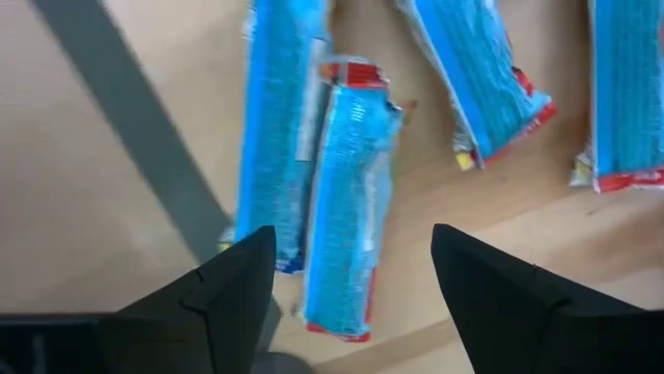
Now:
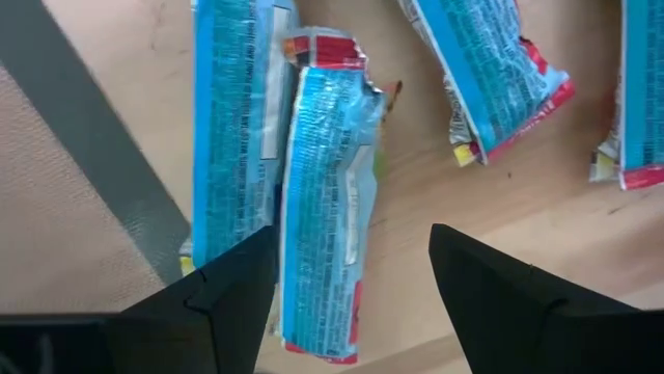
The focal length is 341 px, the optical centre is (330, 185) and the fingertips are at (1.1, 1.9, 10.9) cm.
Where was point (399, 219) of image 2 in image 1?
[409, 215]
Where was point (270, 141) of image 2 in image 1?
[304, 146]
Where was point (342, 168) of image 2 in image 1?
[365, 170]
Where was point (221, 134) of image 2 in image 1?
[266, 140]
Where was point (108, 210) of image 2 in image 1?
[159, 202]
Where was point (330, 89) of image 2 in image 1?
[357, 105]
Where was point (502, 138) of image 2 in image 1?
[497, 148]
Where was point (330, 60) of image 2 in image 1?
[358, 82]
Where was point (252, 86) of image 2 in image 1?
[293, 101]
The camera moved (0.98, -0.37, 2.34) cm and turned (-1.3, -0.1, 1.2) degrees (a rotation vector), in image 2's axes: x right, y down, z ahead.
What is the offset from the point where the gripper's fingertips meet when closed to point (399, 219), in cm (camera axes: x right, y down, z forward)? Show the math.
Same point in image 1: (409, 215)
Lens distortion: small
Without the rotation = (409, 215) rotated by (1.3, 0.1, -1.2) degrees = (410, 206)
Parallax in y = 206 - 219 = -13 px
Pixels from centre = 206 - 185 = 21 px
Depth = (focal length × move down - pixels from centre × move ahead) / parallax = (341 × (-0.37) - 21 × 2.34) / (-13) = (-126.17 - 49.14) / (-13) = -175.31 / (-13) = 13.5 cm
Right of the camera = (x - centre x) × depth / focal length = (399 - 330) × 13.5 / 341 = 2.7 cm
Down from the camera = (y - centre y) × depth / focal length = (219 - 185) × 13.5 / 341 = 1.3 cm
From the fingertips = (right, down, depth) - fingertips = (2.7, 1.3, 13.5) - (1.1, 1.9, 10.9) = (1.6, -0.6, 2.6) cm
Would closing now pinch that exact spot? no
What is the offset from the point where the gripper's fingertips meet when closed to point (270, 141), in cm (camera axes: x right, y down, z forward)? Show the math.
Same point in image 1: (304, 146)
Lens distortion: small
Without the rotation = (304, 146) rotated by (1.3, 0.1, -1.2) degrees = (304, 139)
Parallax in x = 304 - 270 = 34 px
Pixels from centre = 304 - 330 = -26 px
Depth = (focal length × move right - pixels from centre × move ahead) / parallax = (341 × 0.98 - (-26) × 2.34) / 34 = (334.18 - (-60.84)) / 34 = 395.02 / 34 = 11.6 cm
Right of the camera = (x - centre x) × depth / focal length = (270 - 330) × 11.6 / 341 = -2.0 cm
Down from the camera = (y - centre y) × depth / focal length = (141 - 185) × 11.6 / 341 = -1.5 cm
From the fingertips = (right, down, depth) - fingertips = (-2.0, -1.5, 11.6) - (1.1, 1.9, 10.9) = (-3.1, -3.4, 0.7) cm
Would closing now pinch that exact spot? no
